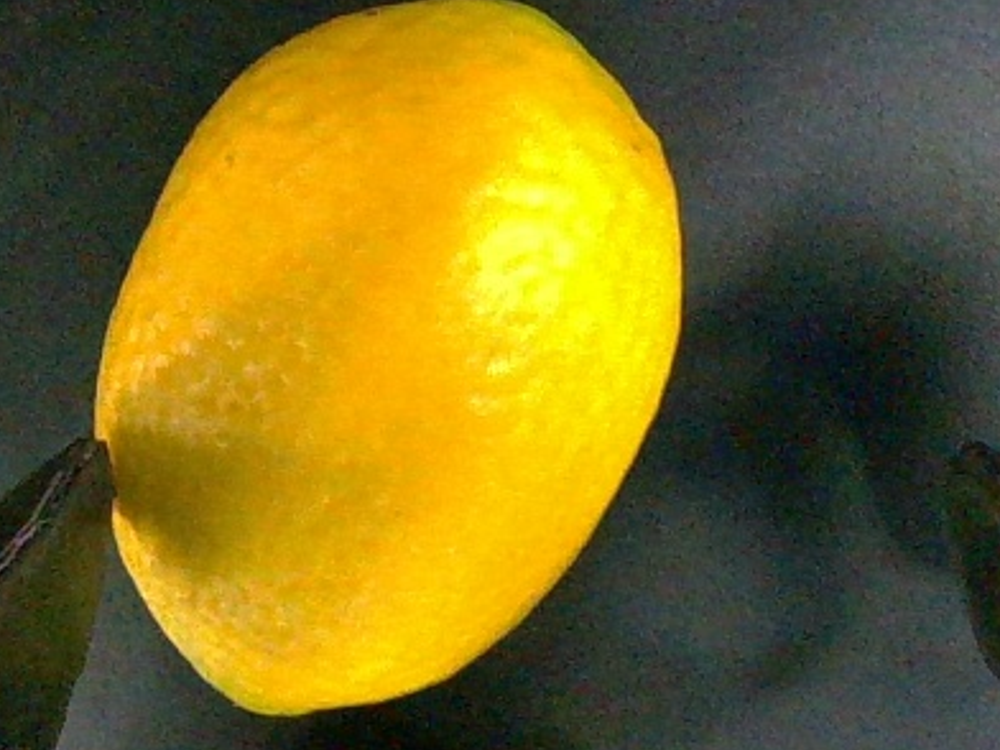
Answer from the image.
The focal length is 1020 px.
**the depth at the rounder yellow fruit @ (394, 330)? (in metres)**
approx. 0.086 metres

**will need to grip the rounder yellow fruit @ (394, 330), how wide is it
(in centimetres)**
approx. 5.5 centimetres

